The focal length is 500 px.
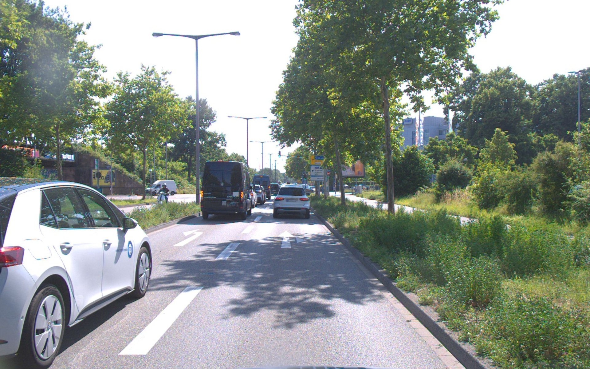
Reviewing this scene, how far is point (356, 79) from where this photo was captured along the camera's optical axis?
15.8 metres

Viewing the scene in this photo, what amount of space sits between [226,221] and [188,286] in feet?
46.1

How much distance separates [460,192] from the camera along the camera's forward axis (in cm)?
3406

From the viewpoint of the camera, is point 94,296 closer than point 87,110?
Yes

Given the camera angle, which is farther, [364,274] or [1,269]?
[364,274]

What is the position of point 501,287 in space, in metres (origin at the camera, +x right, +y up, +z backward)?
(2.78, -1.39, -6.83)

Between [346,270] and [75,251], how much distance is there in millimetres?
5680

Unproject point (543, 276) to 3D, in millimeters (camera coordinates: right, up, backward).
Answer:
(3806, -1422, -7759)

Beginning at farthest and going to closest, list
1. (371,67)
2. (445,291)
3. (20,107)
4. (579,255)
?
(20,107) > (371,67) > (579,255) > (445,291)

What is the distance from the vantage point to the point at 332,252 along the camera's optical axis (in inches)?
466

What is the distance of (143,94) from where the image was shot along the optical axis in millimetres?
49307

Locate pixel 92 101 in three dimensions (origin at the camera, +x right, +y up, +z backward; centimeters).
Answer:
(-1393, 513, -3330)

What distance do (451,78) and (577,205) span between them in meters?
6.39

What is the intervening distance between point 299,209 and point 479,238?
536 inches

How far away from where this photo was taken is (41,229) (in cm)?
433

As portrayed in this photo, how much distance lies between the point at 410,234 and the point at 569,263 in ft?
10.4

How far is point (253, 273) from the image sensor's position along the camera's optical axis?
8958 mm

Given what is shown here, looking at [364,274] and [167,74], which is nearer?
[364,274]

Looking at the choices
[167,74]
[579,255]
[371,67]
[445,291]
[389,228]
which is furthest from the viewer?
[167,74]

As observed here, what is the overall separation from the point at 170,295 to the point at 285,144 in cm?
5410

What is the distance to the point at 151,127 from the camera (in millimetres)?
45585

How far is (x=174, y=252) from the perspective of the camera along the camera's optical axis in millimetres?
11461

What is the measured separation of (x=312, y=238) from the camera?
49.9 ft
